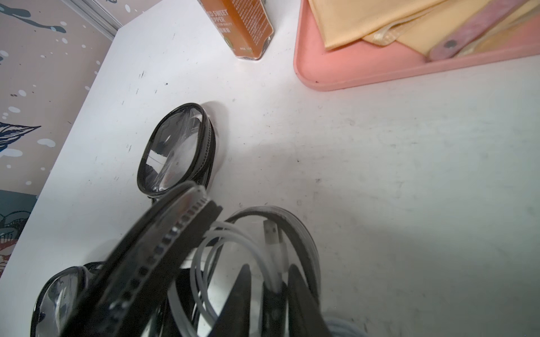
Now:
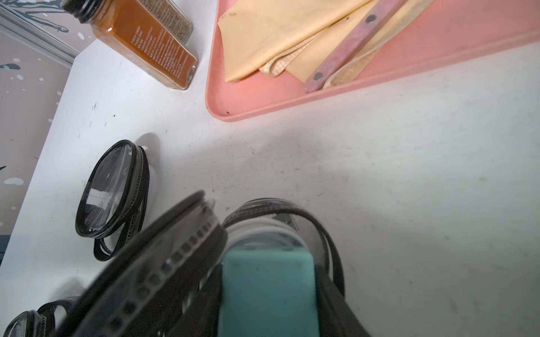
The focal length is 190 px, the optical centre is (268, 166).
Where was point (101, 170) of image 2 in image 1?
[163, 131]
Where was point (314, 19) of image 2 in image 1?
out of view
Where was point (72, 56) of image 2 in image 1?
[116, 27]
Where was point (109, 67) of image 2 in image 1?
[160, 38]
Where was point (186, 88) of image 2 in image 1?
[259, 58]
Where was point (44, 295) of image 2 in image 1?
[81, 257]
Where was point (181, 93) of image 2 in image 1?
[252, 63]
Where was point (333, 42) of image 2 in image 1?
[464, 12]
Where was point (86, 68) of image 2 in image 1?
[132, 39]
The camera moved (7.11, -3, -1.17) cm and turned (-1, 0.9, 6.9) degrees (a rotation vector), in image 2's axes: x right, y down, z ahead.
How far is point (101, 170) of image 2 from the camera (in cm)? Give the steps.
In image 1: (163, 131)
Lens distortion: small
With the camera's turn undone = (163, 131) rotated by (1, -0.9, -6.9) degrees = (155, 140)
Parallax in x = 155 - 101 = 54 px
Pixels from centre = 155 - 268 = -113 px
Depth = (focal length * move right - pixels from centre * move ahead) / parallax = (190 * 7.11 - (-113) * (-1.17)) / 54 = (1350.9 - 132.21) / 54 = 1218.69 / 54 = 22.6 cm
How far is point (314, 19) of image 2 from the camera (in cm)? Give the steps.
In image 1: out of view, so can't triangulate
Estimated depth ≈ 14.6 cm
